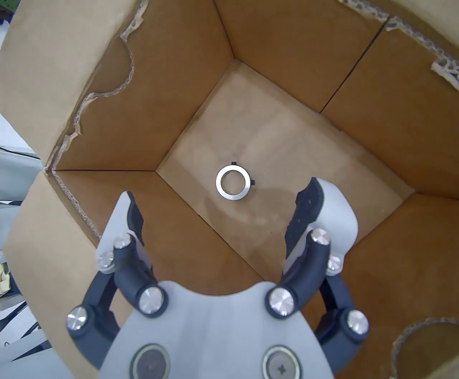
Query: Do you think the round metal flange located at x=233, y=167 is narrow enough for the gripper fingers if they open to 10 cm?
Result: Yes.
Query: Pretend the robot grabs the cardboard box located at x=147, y=112 and brings it to the round metal flange located at x=233, y=167. Does the gripper carry it left or right in the frame?
Result: Right.
